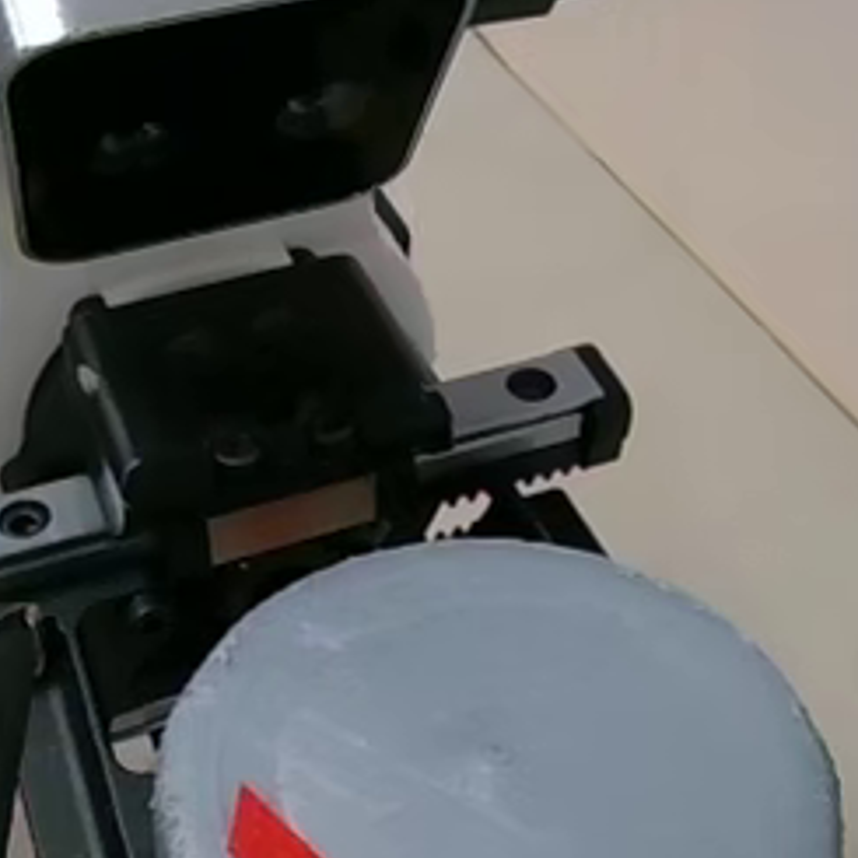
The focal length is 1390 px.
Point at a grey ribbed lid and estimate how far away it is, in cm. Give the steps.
Pixel: (492, 842)
Edge pixels: (162, 845), (838, 845)
Apparent size = 838 − 162 = 676 px
True size ≈ 4.6 cm
Distance = focal length × true size / apparent size = 1390 × 4.6 / 676 = 9.5 cm
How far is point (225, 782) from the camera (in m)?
0.097
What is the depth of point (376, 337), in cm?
15.4
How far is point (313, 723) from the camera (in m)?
0.100
